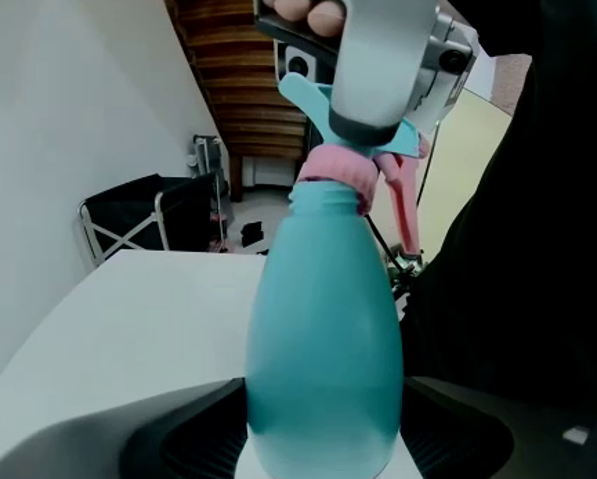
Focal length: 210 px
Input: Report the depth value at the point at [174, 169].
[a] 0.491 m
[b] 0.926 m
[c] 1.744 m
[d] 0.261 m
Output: c
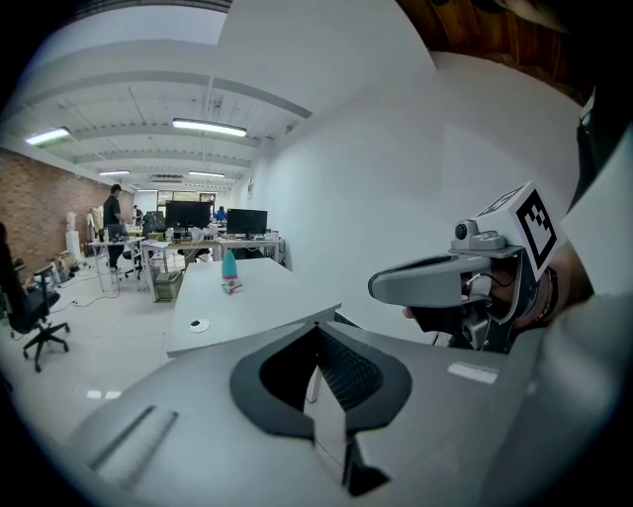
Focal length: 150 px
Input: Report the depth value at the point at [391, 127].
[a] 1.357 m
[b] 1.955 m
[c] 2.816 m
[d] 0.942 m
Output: d
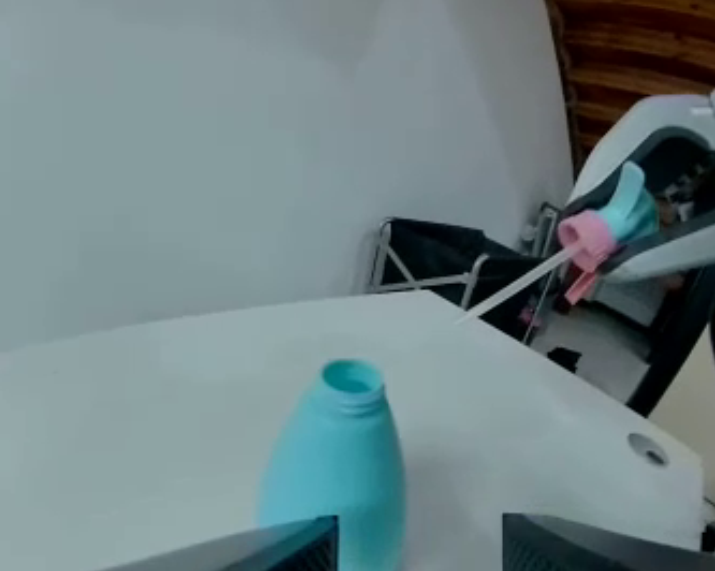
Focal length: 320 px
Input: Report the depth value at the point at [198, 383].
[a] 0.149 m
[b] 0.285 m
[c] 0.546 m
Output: b
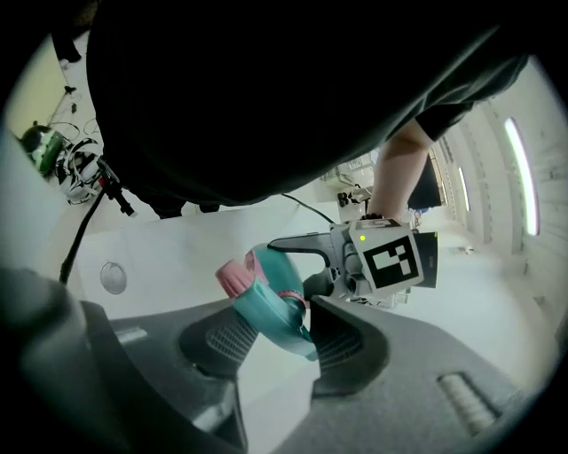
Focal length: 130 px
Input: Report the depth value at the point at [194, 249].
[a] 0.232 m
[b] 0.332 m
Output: a
